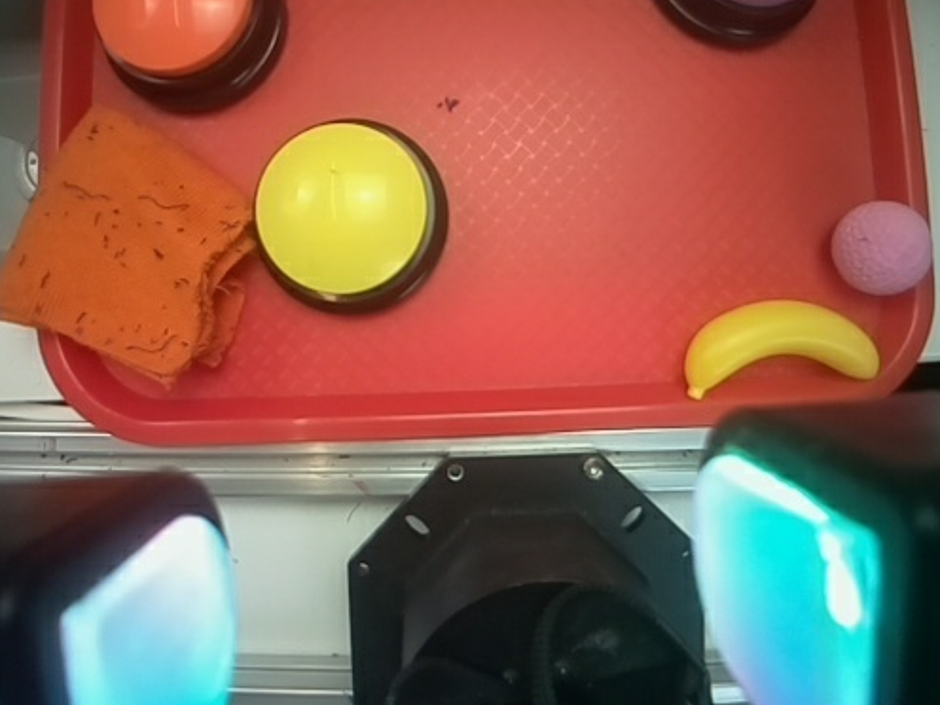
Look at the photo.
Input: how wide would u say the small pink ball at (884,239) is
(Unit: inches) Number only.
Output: 1.6
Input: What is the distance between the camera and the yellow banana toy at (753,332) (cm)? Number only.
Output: 27.1
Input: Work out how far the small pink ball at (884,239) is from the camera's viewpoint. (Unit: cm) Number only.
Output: 26.3
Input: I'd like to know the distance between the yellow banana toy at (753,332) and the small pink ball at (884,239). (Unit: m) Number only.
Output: 0.069
